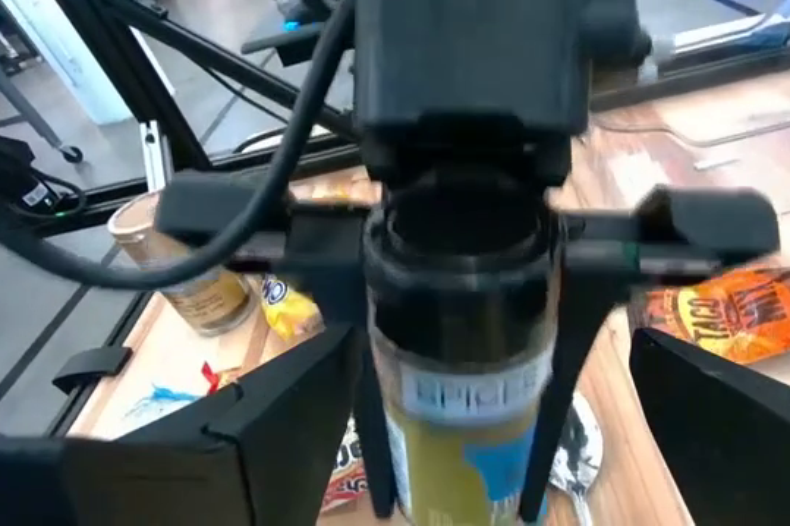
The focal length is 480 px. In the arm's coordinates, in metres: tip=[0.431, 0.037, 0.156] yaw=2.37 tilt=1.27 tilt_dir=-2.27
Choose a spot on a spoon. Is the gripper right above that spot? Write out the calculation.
Spoon: pixel (578, 459)
Where the gripper would land: (499, 345)
Gap right in the image ≈ 0.020 m
Gap up in the image ≈ 0.053 m (measured in the arm's xy plane; from this camera angle, the point appears below the landing spot)
Image right, in the arm's axes = (cos(yaw), sin(yaw)) = (cos(2.37), sin(2.37)) = (-0.717, 0.697)
Image up, in the arm's axes = (-sin(yaw), cos(yaw)) = (-0.697, -0.717)
Move = gap right × image right + gap up × image up = 0.020 × (-0.717, 0.697) + 0.053 × (-0.697, -0.717) = (-0.051, -0.024) m
Goal = tip + move = (0.431, 0.037) + (-0.051, -0.024) = (0.380, 0.013) m
Distance to move = √((-0.051)² + (-0.024)²) = 0.056 m
Lined up (within 0.02 m)? 0.056 ≥ 0.02, so no
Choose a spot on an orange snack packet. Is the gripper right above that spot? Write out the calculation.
Orange snack packet: pixel (764, 312)
Where the gripper would land: (499, 345)
Gap right in the image ≈ 0.144 m
Gap up in the image ≈ 0.127 m
Image right, in the arm's axes = (cos(yaw), sin(yaw)) = (cos(2.37), sin(2.37)) = (-0.717, 0.697)
Image up, in the arm's axes = (-sin(yaw), cos(yaw)) = (-0.697, -0.717)
Move = gap right × image right + gap up × image up = 0.144 × (-0.717, 0.697) + 0.127 × (-0.697, -0.717) = (-0.192, 0.009) m
Goal = tip + move = (0.431, 0.037) + (-0.192, 0.009) = (0.239, 0.046) m
Distance to move = √((-0.192)² + 0.009²) = 0.192 m
Lined up (within 0.02 m)? 0.192 ≥ 0.02, so no
